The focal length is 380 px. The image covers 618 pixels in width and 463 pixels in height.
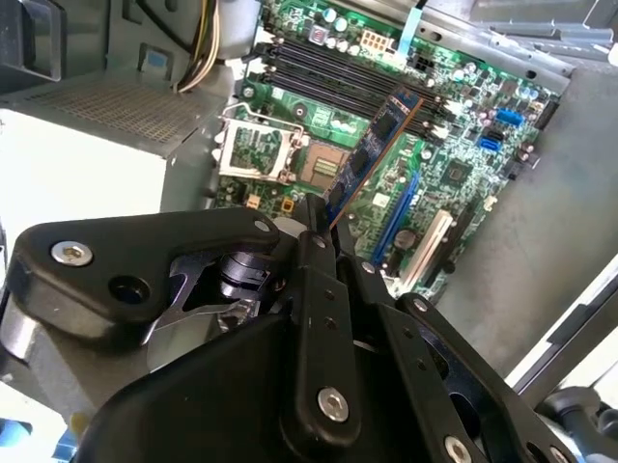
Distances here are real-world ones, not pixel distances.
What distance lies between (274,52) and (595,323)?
0.892 feet

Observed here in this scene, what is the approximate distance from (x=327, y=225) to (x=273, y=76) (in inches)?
7.50

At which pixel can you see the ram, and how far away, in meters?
(381, 145), 0.134 meters

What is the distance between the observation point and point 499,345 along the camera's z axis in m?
0.299

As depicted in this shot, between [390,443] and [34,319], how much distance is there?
0.066 m

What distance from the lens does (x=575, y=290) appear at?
24.4 cm

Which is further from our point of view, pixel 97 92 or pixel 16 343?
pixel 97 92

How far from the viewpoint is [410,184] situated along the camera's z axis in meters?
0.329

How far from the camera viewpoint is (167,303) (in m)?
0.073

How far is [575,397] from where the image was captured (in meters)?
0.502

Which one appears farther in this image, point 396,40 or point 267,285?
point 396,40

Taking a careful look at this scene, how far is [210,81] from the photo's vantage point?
308 millimetres

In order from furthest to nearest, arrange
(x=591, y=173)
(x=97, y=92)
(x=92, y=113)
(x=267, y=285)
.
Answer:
(x=591, y=173), (x=97, y=92), (x=92, y=113), (x=267, y=285)

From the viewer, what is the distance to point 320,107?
30.9cm

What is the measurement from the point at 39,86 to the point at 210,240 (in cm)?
18.7

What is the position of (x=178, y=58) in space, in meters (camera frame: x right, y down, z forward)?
(-0.103, -0.137, 0.299)

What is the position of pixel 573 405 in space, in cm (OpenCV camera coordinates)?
(35.3, 23.3, 50.4)

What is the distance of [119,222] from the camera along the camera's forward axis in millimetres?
83
